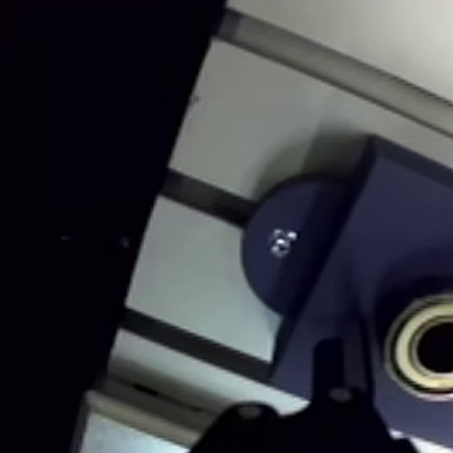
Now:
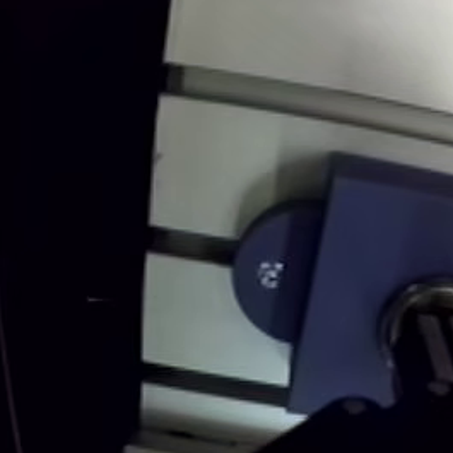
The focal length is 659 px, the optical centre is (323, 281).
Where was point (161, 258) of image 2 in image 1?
[172, 205]
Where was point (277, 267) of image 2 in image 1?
[290, 237]
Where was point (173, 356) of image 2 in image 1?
[158, 308]
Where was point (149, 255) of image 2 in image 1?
[160, 199]
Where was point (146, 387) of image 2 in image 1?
[121, 333]
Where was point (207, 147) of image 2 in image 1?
[247, 102]
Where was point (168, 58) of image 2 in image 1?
[230, 3]
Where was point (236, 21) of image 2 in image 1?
out of view
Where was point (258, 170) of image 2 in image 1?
[293, 136]
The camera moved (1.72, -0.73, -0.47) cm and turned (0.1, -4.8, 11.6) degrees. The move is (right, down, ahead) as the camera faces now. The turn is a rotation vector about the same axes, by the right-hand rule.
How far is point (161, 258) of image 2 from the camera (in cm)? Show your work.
Match in image 1: (172, 205)
Lens distortion: small
Corrected for the turn = (172, 205) rotated by (-0.1, 4.8, -11.6) degrees = (217, 233)
Shift in x = 217 − 161 = 56 px
Pixels from centre = 217 − 323 = -106 px
Depth = (focal length × move right − pixels from centre × move ahead) ÷ shift = (659 × 1.72 − (-106) × (-0.47)) ÷ 56 = (1133.48 − 49.82) ÷ 56 = 1083.66 ÷ 56 = 19.4 cm
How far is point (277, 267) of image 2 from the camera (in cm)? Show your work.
Match in image 1: (290, 237)
Lens distortion: small
Corrected for the turn = (290, 237) rotated by (-0.1, 4.8, -11.6) degrees = (337, 240)
Shift in x = 337 − 277 = 60 px
Pixels from centre = 337 − 323 = 14 px
Depth = (focal length × move right − pixels from centre × move ahead) ÷ shift = (659 × 1.72 − 14 × (-0.47)) ÷ 60 = (1133.48 − (-6.58)) ÷ 60 = 1140.06 ÷ 60 = 19.0 cm
